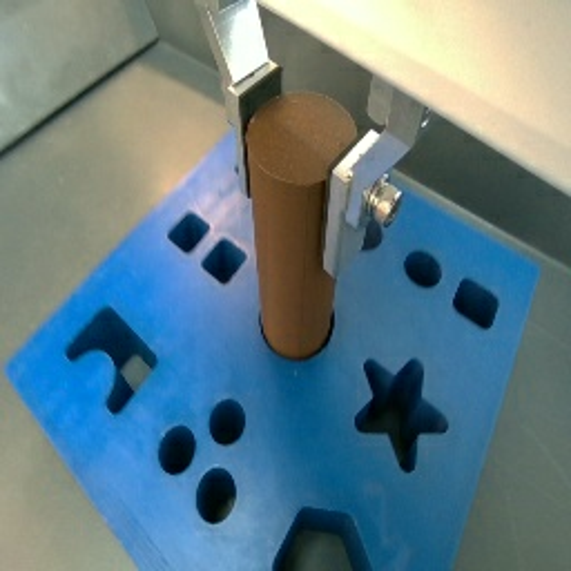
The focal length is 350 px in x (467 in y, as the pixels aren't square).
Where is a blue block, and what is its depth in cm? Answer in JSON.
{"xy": [378, 440], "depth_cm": 16.9}
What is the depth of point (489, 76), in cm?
6.5
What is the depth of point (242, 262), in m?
0.23
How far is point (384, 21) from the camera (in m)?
0.08
